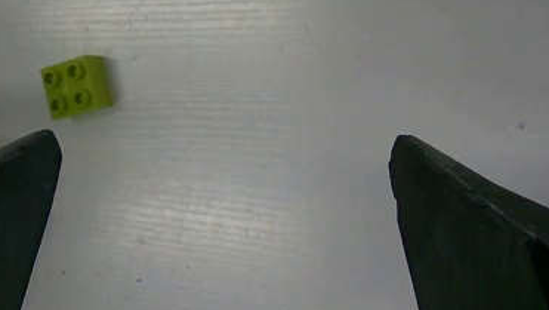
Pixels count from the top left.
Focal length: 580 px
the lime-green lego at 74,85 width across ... 35 mm
